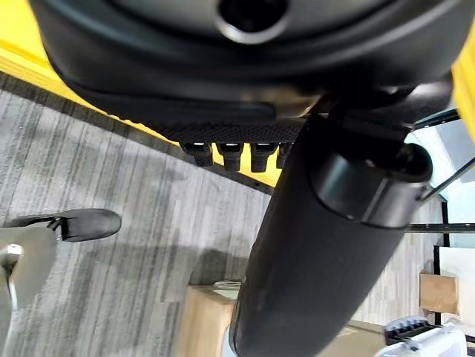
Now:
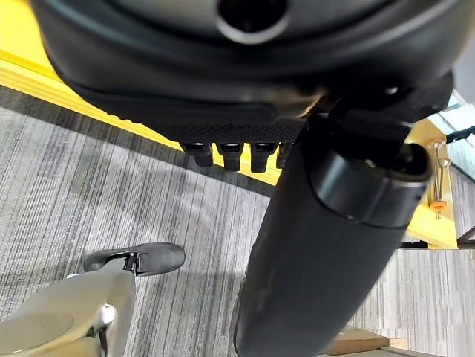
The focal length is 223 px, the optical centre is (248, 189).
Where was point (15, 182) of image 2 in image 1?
out of view
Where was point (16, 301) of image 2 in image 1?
out of view
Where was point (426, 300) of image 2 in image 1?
hidden
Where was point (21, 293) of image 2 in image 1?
out of view
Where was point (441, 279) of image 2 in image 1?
hidden
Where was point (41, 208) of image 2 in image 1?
out of view
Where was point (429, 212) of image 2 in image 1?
hidden
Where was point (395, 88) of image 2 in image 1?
on the gripper
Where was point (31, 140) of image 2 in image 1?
out of view
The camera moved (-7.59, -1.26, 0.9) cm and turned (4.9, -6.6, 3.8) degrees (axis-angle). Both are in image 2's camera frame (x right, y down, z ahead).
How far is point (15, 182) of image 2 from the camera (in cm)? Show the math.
Same point in image 1: out of view, so can't triangulate
Estimated depth ≈ 46.3 cm
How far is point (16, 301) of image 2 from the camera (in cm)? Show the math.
Same point in image 1: out of view, so can't triangulate
Estimated depth ≈ 43.3 cm
